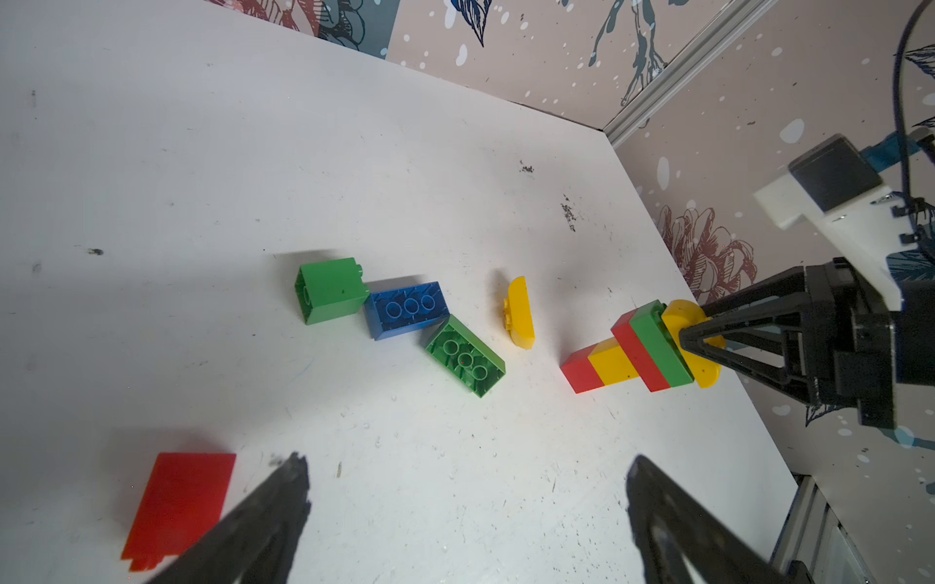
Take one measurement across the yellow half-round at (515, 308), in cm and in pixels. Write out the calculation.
Real size ~ 6.2 cm
Opposite edges: (511, 283), (523, 348)
Size in pixels = sqrt((523 - 511)**2 + (348 - 283)**2) = 66 px
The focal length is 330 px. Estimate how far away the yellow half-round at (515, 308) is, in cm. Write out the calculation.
Distance = focal length * real size / size in pixels = 330 * 6.2 / 66 = 31.0 cm
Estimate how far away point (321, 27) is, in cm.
39.4
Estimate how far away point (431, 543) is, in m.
0.225
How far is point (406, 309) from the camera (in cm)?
26.6
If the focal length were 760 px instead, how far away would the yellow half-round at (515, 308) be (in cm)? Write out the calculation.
Distance = focal length * real size / size in pixels = 760 * 6.2 / 66 = 71.4 cm
